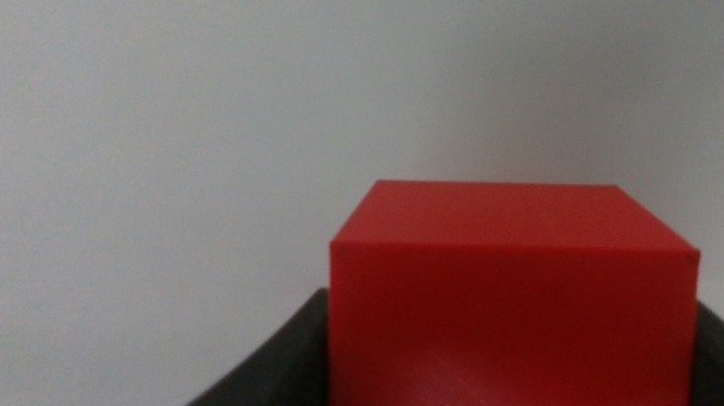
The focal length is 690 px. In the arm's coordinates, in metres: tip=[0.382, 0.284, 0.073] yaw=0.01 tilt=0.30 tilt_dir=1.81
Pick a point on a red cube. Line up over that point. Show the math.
Red cube: at (513, 303)
Where the gripper would land: (499, 341)
Offset right in the picture ≈ 0.003 m
Offset up in the picture ≈ 0.012 m
Picture right, in the arm's axes = (cos(yaw), sin(yaw)) = (cos(0.01), sin(0.01)) = (1.000, 0.010)
Picture up, in the arm's axes = (-sin(yaw), cos(yaw)) = (-0.010, 1.000)
Move = offset right × picture right + offset up × picture up = 0.003 × (1.000, 0.010) + 0.012 × (-0.010, 1.000) = (0.003, 0.012) m
Goal = tip + move = (0.382, 0.284) + (0.003, 0.012) = (0.385, 0.296) m
Length of the move = √(0.003² + 0.012²) = 0.012 m
Lined up already (within 0.02 m)? 0.012 < 0.02, so yes
